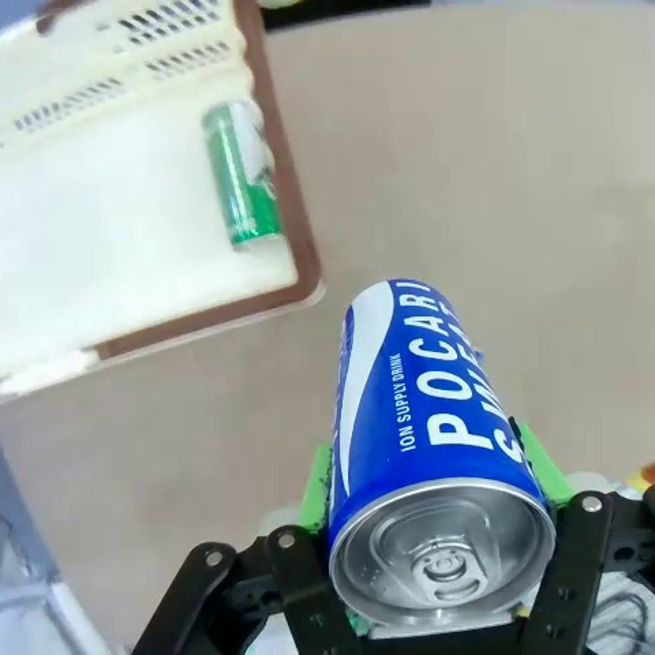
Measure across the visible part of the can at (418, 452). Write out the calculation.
Physical size ≈ 4.7 cm
Edge pixels: (334, 449), (526, 457)
Apparent size = √((526 - 334)² + (457 - 449)²) = 192 px
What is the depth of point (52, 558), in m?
0.438
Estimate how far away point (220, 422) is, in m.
0.468
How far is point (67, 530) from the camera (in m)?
0.441
